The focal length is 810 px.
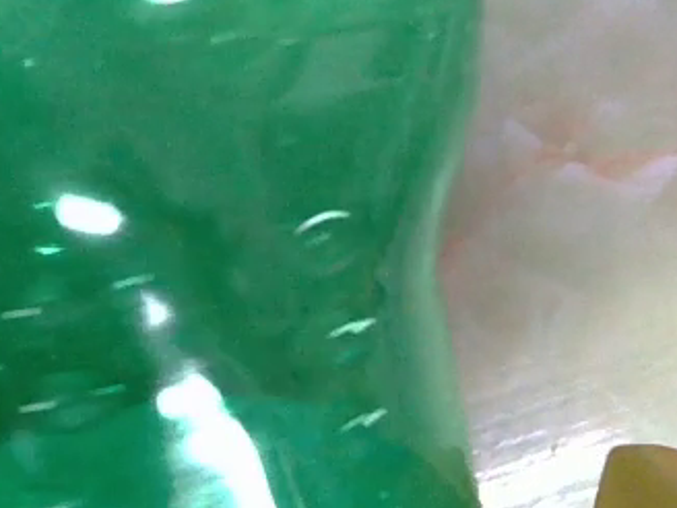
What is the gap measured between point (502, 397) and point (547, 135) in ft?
0.128

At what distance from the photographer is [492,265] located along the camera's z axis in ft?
0.400

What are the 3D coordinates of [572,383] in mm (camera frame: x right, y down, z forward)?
(34, 19, 128)

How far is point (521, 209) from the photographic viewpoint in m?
0.123

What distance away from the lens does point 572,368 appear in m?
0.127

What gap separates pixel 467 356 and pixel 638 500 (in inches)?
1.39

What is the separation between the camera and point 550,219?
0.124 m

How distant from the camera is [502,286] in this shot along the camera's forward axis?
4.83 inches

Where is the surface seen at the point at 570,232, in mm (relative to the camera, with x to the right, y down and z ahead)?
(34, -3, 126)

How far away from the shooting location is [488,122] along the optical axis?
12.0cm

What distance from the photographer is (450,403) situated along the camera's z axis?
12.0 cm

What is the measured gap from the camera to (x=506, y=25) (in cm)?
12.0

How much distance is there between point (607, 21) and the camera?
0.125m

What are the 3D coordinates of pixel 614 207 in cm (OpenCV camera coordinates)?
(4.1, -0.7, 12.8)
